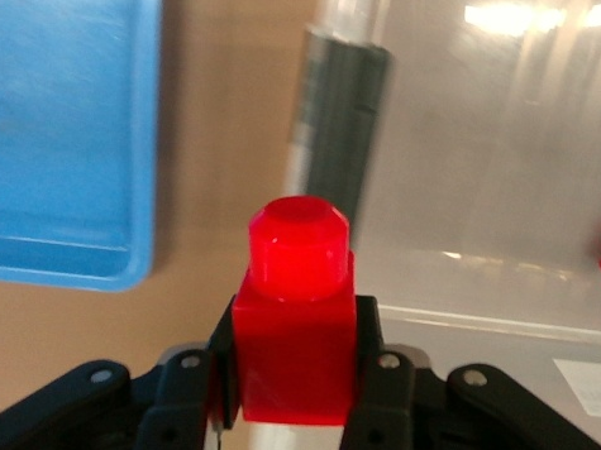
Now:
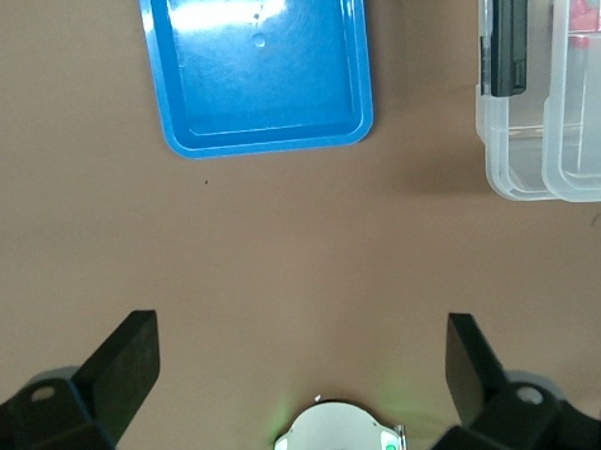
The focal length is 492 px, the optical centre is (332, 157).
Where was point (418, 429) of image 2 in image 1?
out of view
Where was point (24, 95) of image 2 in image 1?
out of view
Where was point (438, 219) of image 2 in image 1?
hidden
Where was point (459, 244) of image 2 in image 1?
hidden
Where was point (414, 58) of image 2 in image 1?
[231, 185]
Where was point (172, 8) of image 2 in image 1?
out of view
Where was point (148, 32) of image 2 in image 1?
out of view
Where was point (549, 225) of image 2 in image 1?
hidden
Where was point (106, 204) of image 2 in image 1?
out of view
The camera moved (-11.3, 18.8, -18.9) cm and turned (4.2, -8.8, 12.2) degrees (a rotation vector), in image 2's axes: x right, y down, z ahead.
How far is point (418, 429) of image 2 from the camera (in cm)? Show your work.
In image 1: out of view, so can't triangulate
Depth ≈ 74.2 cm
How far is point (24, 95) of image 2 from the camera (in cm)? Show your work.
In image 1: out of view, so can't triangulate
Depth ≈ 64.0 cm
